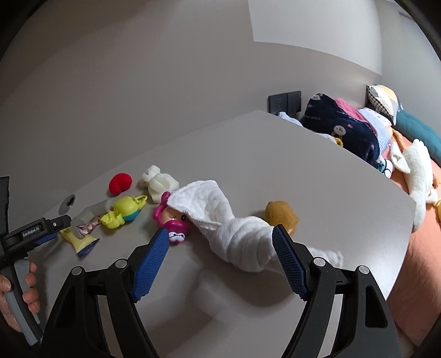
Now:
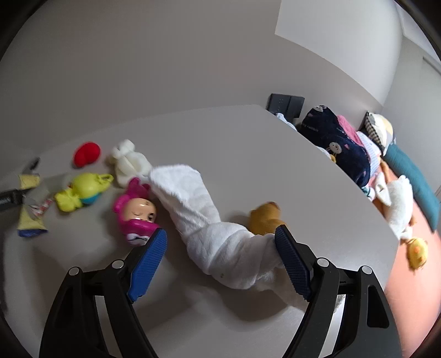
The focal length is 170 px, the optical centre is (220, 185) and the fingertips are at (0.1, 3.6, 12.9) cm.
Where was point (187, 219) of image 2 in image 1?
[205, 221]
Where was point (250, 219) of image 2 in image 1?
[265, 211]
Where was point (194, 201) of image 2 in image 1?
[210, 206]
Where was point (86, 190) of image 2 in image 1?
[127, 209]
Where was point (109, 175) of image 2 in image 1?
[144, 196]
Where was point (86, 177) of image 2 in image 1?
[125, 200]
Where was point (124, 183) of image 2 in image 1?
[157, 199]
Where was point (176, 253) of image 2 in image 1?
[203, 248]
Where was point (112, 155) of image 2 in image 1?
[143, 179]
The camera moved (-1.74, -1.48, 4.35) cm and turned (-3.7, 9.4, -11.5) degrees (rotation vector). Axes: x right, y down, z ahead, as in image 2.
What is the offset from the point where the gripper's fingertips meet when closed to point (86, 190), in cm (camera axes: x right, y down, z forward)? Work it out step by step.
In image 1: (127, 209)
Lens distortion: too large to triangulate
Depth ≈ 14.0 cm
Right of the camera ≈ -14.3 cm
Down from the camera ≈ 0.6 cm
Offset = (right, down, depth) - fingertips = (-14.3, 0.6, 14.0) - (0.1, 3.6, 12.9) = (-14.4, -3.0, 1.1) cm
Between the fingers? no
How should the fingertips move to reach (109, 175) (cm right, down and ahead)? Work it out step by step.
In image 1: (144, 196)
Lens distortion: too large to triangulate
Depth ≈ 18.4 cm
Right of the camera ≈ -14.2 cm
Down from the camera ≈ -1.2 cm
Offset = (right, down, depth) - fingertips = (-14.2, -1.2, 18.4) - (0.1, 3.6, 12.9) = (-14.3, -4.8, 5.5) cm
Between the fingers? no
